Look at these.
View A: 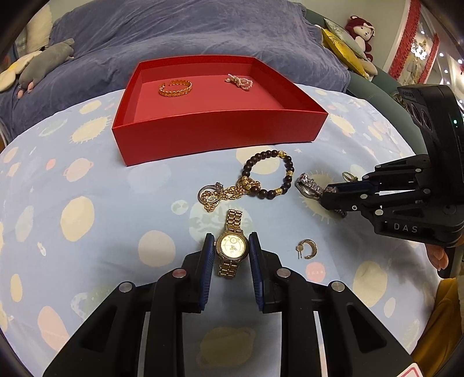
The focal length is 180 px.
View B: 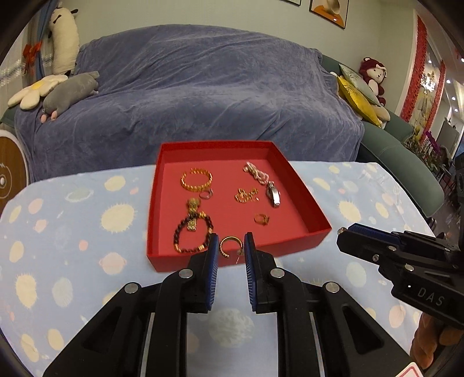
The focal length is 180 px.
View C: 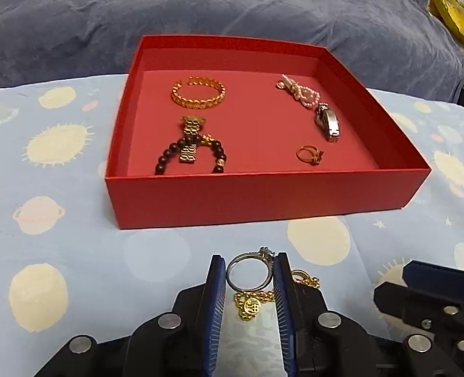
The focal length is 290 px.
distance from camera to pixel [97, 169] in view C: 223 millimeters.
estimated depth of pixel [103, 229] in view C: 188 millimeters.
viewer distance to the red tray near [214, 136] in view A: 171 millimeters.
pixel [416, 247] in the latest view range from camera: 210 millimeters.
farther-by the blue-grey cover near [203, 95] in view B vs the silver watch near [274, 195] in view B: 444 millimeters.
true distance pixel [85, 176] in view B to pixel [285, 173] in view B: 431 millimeters.
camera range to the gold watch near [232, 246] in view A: 114 millimeters.
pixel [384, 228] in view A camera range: 98 millimeters.
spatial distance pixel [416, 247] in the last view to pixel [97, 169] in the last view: 271 millimeters.
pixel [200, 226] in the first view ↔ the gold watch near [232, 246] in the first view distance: 36 millimeters.
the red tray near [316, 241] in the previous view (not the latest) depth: 235 millimeters.
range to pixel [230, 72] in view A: 320 millimeters.
